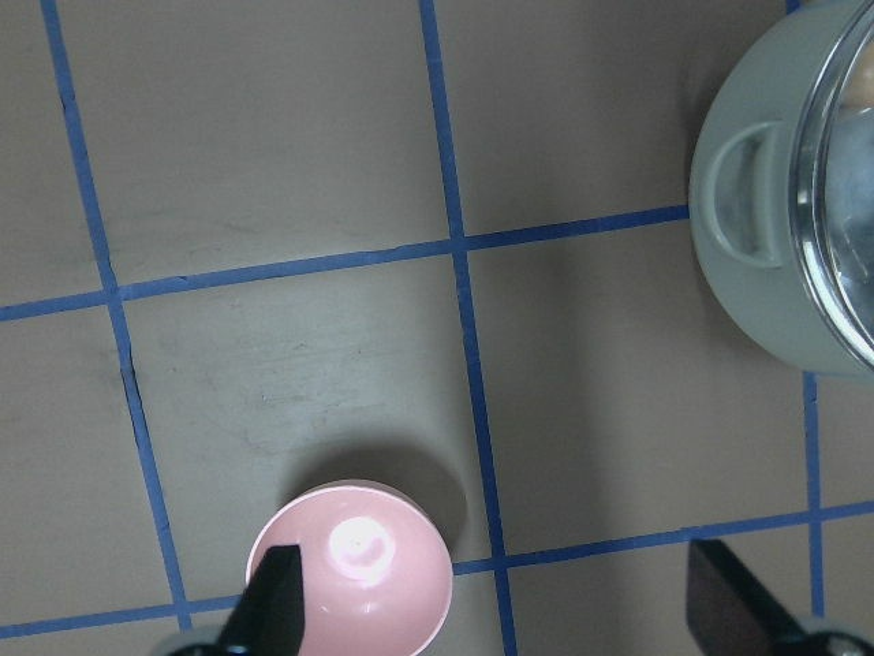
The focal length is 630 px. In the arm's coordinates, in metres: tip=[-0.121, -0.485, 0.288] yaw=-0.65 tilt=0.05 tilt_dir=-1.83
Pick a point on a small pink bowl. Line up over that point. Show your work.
Small pink bowl: at (377, 566)
Spot straight below the gripper: (451, 351)
Offset right in the image ~ -0.055 m
Offset up in the image ~ -0.157 m
Image right, in the arm's axes = (cos(yaw), sin(yaw)) = (cos(-0.65), sin(-0.65)) = (0.796, -0.605)
Image up, in the arm's axes = (-sin(yaw), cos(yaw)) = (0.605, 0.796)
Move = offset right * image right + offset up * image up = -0.055 * (0.796, -0.605) + (-0.157) * (0.605, 0.796) = (-0.139, -0.092) m
Target = tip + move = (-0.121, -0.485) + (-0.139, -0.092) = (-0.260, -0.577) m
Distance to move = sqrt((-0.139)**2 + (-0.092)**2) = 0.167 m
Lined up already (within 0.02 m)? 0.167 >= 0.02, so no
